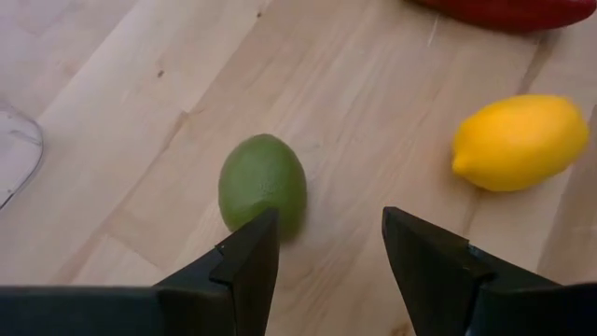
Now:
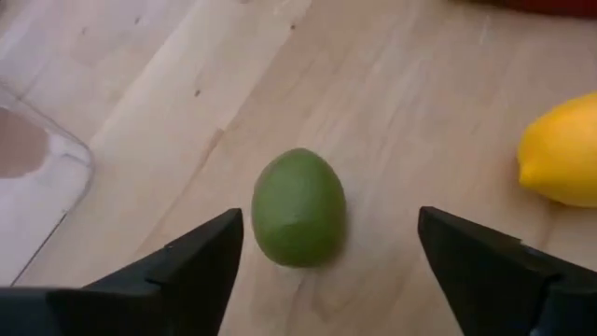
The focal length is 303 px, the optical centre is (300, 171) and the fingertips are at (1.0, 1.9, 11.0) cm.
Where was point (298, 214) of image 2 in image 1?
[264, 195]
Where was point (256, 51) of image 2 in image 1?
[222, 36]
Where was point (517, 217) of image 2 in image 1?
[450, 201]
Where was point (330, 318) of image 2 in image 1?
[290, 290]
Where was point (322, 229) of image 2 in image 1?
[285, 208]
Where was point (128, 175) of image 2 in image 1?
[84, 154]
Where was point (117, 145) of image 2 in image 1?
[71, 123]
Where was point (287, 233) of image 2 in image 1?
[252, 212]
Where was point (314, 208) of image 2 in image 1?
[279, 190]
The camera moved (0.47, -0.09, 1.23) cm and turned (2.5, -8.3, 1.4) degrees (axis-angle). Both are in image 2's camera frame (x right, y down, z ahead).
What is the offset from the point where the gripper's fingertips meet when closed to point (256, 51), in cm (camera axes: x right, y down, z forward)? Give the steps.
Match in image 1: (222, 36)
Lens distortion: small
Without the rotation = (222, 36) rotated by (-2.5, 8.3, -1.4) degrees = (265, 56)
Parallax in x = 265 - 256 = 9 px, too small to triangulate
Estimated depth ≈ 22.1 cm
Right of the camera = (x - centre x) × depth / focal length = (256 - 300) × 22.1 / 303 = -3.2 cm
Down from the camera = (y - centre y) × depth / focal length = (51 - 171) × 22.1 / 303 = -8.8 cm
From the fingertips = (right, down, depth) - fingertips = (-3.2, -8.8, 22.1) - (1.0, 1.9, 11.0) = (-4.2, -10.7, 11.1) cm
Between the fingers? no
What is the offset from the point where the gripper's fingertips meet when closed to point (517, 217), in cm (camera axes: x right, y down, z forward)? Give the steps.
Match in image 1: (450, 201)
Lens distortion: small
Without the rotation = (450, 201) rotated by (-2.5, 8.3, -1.4) degrees = (511, 213)
Parallax in x = 511 - 517 = -6 px, too small to triangulate
Estimated depth ≈ 15.8 cm
Right of the camera = (x - centre x) × depth / focal length = (517 - 300) × 15.8 / 303 = 11.3 cm
Down from the camera = (y - centre y) × depth / focal length = (217 - 171) × 15.8 / 303 = 2.4 cm
From the fingertips = (right, down, depth) - fingertips = (11.3, 2.4, 15.8) - (1.0, 1.9, 11.0) = (10.3, 0.5, 4.8) cm
Between the fingers? no
